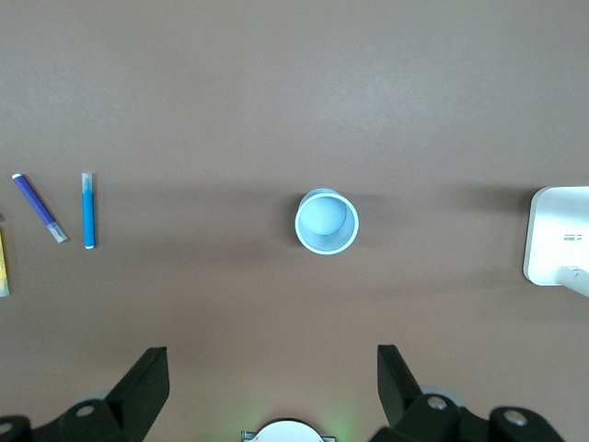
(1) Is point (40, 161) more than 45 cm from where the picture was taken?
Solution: yes
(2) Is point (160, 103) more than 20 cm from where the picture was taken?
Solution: yes
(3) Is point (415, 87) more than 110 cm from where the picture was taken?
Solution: no
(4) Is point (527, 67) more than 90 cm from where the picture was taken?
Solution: no
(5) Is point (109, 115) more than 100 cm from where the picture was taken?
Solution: no
